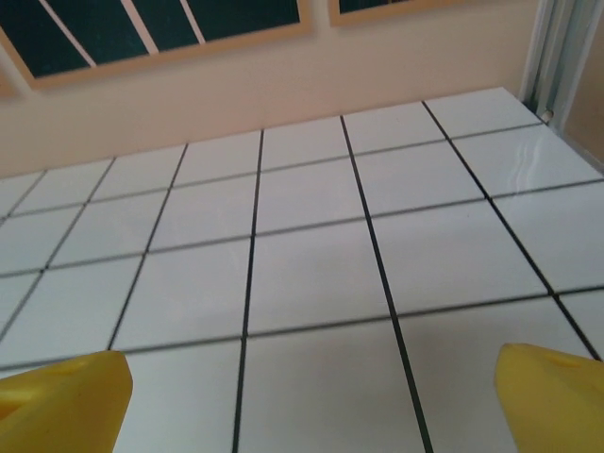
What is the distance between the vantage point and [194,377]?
0.234 m

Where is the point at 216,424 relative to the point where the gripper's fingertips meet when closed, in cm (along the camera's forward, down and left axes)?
(11.7, 7.6, 5.0)

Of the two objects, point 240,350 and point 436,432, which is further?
point 240,350

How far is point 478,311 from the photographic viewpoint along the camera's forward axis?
233 mm

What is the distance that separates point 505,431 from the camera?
0.183 metres

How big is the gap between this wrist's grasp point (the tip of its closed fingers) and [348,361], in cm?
14.1

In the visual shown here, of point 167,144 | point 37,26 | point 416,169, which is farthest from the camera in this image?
point 167,144

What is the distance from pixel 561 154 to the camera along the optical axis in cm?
33.2

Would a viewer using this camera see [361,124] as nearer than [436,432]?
No

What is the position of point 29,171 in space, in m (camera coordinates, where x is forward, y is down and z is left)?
(0.502, -0.080, 0.370)

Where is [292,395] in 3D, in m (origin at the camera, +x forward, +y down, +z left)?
(0.215, 0.096, 0.006)

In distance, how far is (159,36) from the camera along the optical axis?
39.9cm

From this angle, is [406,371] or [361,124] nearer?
[406,371]

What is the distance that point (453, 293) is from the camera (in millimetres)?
247

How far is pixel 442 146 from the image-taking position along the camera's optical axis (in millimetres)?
374

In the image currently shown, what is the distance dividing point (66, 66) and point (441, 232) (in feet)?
1.432

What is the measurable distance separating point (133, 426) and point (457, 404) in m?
0.184

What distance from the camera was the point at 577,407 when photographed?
0.215 ft

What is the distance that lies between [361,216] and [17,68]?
420 mm

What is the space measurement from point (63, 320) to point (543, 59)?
0.544 metres

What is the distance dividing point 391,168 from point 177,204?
21.7cm

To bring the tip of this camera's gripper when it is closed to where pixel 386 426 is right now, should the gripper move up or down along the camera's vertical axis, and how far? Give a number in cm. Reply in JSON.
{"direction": "down", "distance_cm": 6.8}

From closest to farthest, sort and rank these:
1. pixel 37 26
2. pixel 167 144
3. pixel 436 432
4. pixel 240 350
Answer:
pixel 436 432 → pixel 240 350 → pixel 37 26 → pixel 167 144

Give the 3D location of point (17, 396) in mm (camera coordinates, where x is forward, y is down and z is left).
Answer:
(70, 31, 54)

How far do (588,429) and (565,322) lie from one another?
0.619 feet

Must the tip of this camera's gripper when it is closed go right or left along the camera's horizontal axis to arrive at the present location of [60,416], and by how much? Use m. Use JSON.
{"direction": "left", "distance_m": 0.047}

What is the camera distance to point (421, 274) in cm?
26.2
